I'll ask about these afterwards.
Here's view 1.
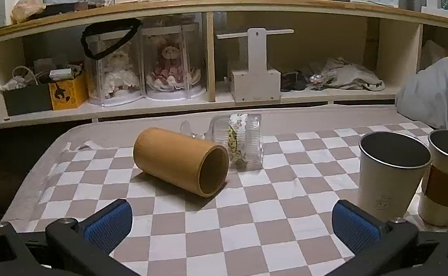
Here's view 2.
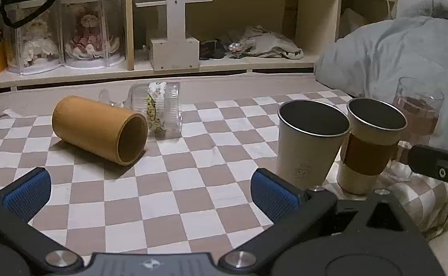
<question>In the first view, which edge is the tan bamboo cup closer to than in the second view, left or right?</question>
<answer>Right.</answer>
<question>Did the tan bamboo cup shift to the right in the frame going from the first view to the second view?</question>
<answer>No.</answer>
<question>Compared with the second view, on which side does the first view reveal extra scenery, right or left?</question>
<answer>Left.</answer>
